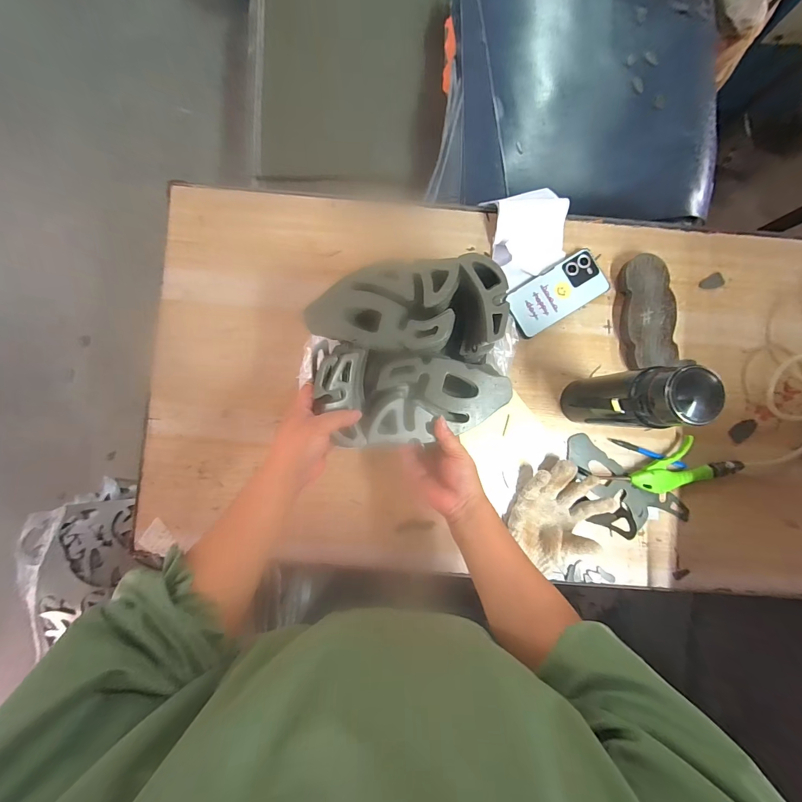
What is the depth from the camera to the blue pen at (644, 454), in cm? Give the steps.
Opposite edges: (609, 439), (687, 467)
Real size across the line of sight ≈ 13.6 cm
Apparent size = sqrt((687 - 609)^2 + (467 - 439)^2) = 83 px
Focal length ≈ 350 px
Distance from the camera = focal length * real size / apparent size = 350 * 13.6 / 83 = 57.3 cm
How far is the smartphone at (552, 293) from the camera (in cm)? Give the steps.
Opposite edges: (513, 318), (599, 267)
Real size across the line of sight ≈ 16.5 cm
Apparent size = sqrt((599 - 513)^2 + (318 - 267)^2) = 100 px
Distance from the camera = focal length * real size / apparent size = 350 * 16.5 / 100 = 57.8 cm
